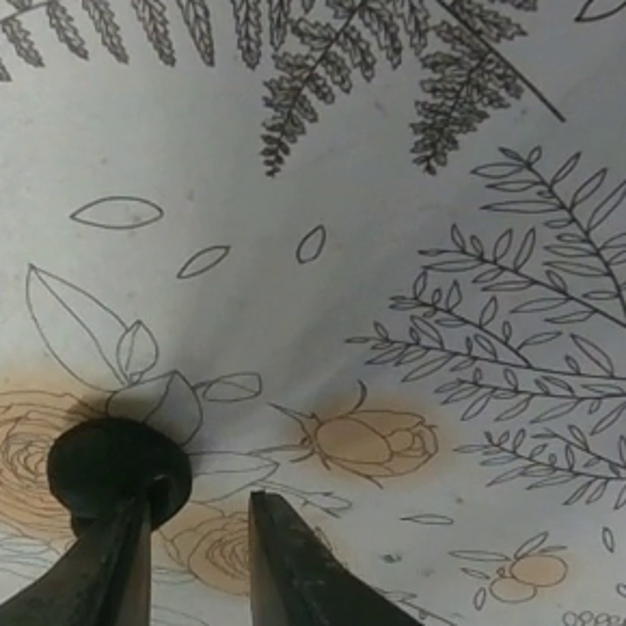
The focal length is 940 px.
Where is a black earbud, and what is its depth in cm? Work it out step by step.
Position in the image: (121, 467)
Endpoints: (49, 480), (191, 468)
Apparent size = √((191 - 49)² + (480 - 468)²) = 143 px
Physical size ≈ 2.4 cm
Distance = focal length × physical size / apparent size = 940 × 2.4 / 143 = 15.8 cm
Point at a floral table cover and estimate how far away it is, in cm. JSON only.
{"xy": [577, 193], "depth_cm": 11.4}
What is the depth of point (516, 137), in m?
0.11
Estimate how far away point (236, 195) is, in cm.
12.0
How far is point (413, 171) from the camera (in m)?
0.12
